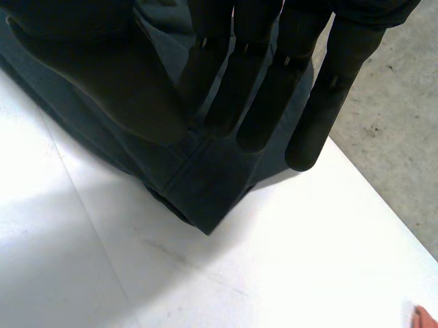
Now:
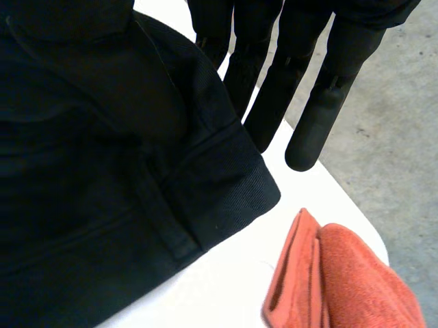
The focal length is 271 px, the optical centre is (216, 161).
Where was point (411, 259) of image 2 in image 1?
out of view
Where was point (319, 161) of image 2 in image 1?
[415, 238]
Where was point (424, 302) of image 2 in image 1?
out of view
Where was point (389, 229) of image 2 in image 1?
out of view
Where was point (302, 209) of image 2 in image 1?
[419, 309]
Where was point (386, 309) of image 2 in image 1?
out of view
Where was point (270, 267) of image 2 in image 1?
out of view
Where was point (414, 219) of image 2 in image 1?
out of view
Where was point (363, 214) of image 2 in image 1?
out of view
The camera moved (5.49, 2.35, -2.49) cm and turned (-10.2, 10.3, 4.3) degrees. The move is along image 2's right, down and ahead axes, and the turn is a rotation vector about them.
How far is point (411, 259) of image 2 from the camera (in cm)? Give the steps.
Match in image 1: out of view, so can't triangulate
Estimated depth: about 59.7 cm
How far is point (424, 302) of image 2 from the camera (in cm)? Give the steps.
Match in image 1: out of view, so can't triangulate
Estimated depth: about 61.5 cm
